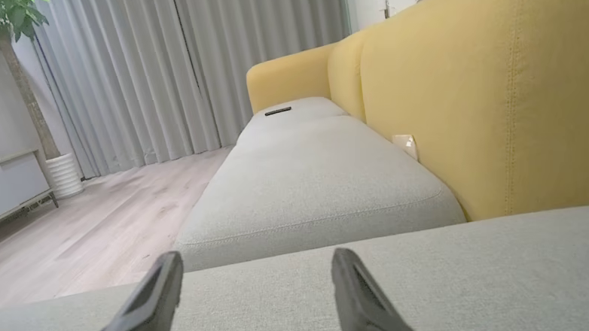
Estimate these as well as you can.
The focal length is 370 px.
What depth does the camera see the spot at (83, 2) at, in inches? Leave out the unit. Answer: 138.5
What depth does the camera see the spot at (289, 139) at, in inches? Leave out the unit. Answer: 50.1
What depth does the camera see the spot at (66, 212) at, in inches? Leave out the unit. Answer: 102.1
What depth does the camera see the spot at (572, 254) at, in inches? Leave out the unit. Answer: 14.4
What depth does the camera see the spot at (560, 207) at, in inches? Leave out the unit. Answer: 23.6
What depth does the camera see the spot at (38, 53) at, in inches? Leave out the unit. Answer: 140.5
